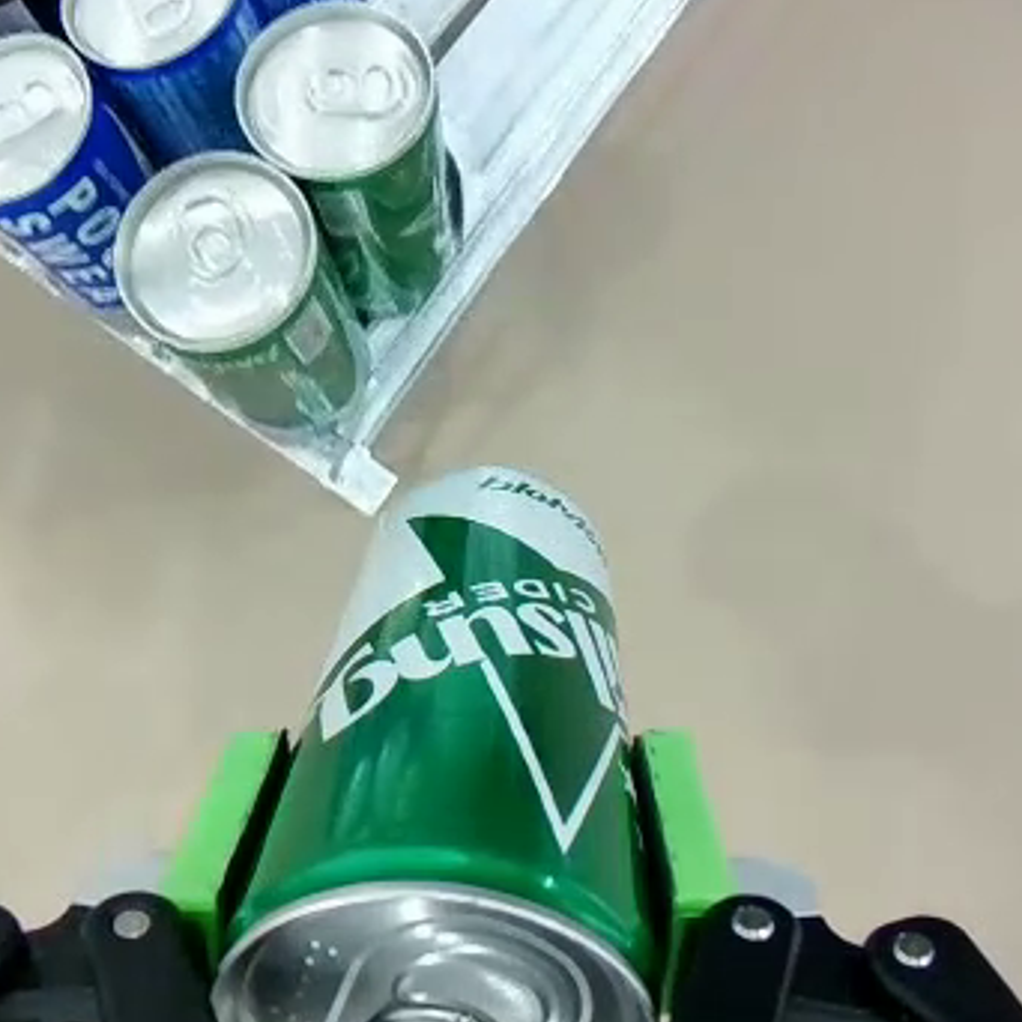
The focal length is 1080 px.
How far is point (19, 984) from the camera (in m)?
0.10
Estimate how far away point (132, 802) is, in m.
0.39
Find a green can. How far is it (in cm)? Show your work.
Position in the image: (222, 276)
Endpoints: (185, 359), (314, 230)
Span in pixels = √((314 - 185)² + (359 - 230)²) = 182 px
Actual span ≈ 4.5 cm
Depth = focal length × actual span / span in pixels = 1080 × 4.5 / 182 = 26.7 cm
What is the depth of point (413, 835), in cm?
10.0
